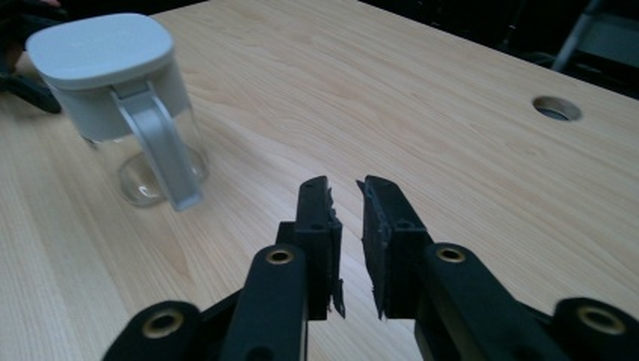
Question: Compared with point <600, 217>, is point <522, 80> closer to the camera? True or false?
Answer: false

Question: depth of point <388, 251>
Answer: approximately 78 millimeters

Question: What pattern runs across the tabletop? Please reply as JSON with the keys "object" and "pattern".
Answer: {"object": "tabletop", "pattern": "wood grain"}

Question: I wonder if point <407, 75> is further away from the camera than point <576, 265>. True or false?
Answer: true

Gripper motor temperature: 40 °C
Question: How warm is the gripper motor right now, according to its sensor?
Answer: The gripper motor is at 40 °C.

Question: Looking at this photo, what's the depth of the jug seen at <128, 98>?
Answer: approximately 190 millimeters

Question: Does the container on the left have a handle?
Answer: Yes, it does

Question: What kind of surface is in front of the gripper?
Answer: A light wood-look tabletop

